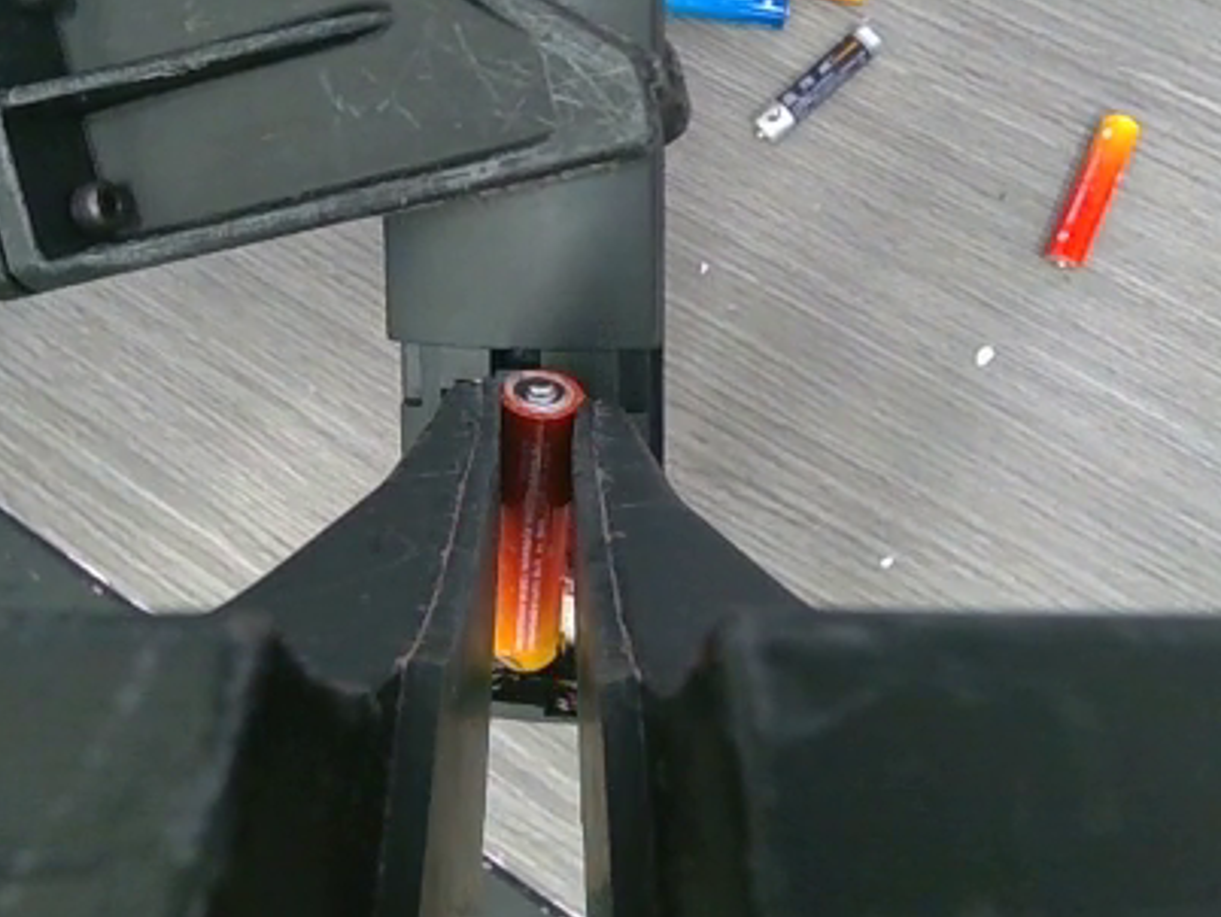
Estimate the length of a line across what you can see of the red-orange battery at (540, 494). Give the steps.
Physical span: about 3.4 cm
Opposite edges: (535, 669), (544, 372)
Span in the image = sqrt((544 - 535)^2 + (669 - 372)^2) = 297 px
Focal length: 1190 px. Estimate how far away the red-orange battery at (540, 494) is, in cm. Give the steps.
Distance from the camera = focal length * physical span / span in the image = 1190 * 3.4 / 297 = 13.6 cm
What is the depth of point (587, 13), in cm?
15.1
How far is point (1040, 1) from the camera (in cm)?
33.3
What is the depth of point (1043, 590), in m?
0.31
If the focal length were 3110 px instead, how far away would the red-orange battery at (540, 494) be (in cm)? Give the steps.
Distance from the camera = focal length * physical span / span in the image = 3110 * 3.4 / 297 = 35.6 cm
